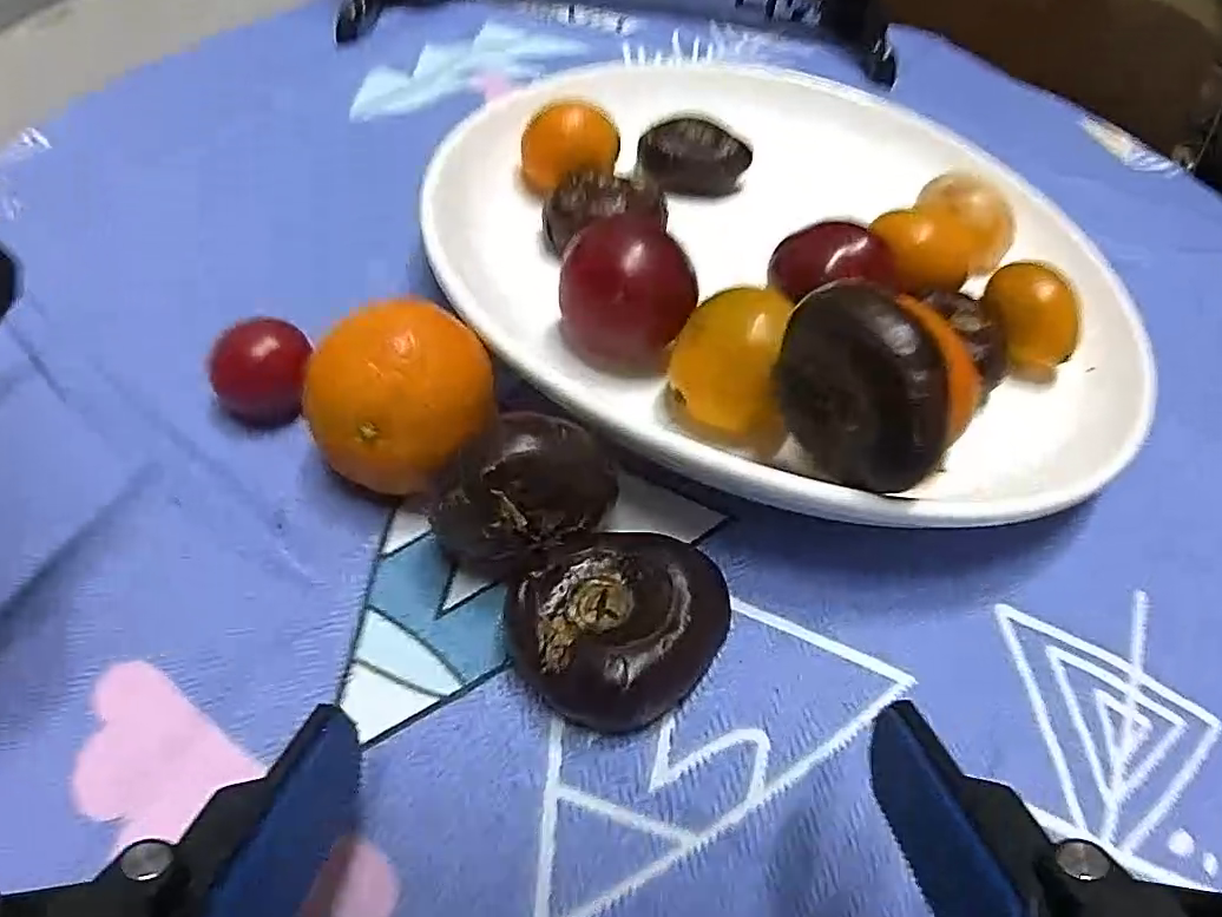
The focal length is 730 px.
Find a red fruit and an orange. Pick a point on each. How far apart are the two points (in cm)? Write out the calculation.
Red fruit: at (629, 289), depth ~ 17.6 cm
Orange: at (400, 386), depth ~ 14.9 cm
Gap across the image ~ 5.7 cm
Depth gap = 17.6 - 14.9 = 2.7 cm
Total distance = sqrt(gap across the image**2 + depth gap**2) = sqrt(5.7**2 + 2.7**2) = 6.3 cm
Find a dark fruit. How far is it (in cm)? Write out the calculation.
Pixel: (616, 626)
Opposite edges: (532, 689), (711, 561)
Apparent size = sqrt((711 - 532)**2 + (689 - 561)**2) = 220 px
Actual size ~ 4.4 cm
Depth = focal length * actual size / apparent size = 730 * 4.4 / 220 = 14.6 cm
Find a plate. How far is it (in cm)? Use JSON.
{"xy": [839, 151], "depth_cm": 29.2}
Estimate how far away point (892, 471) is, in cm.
13.9
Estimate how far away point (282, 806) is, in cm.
8.6
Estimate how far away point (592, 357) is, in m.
0.201
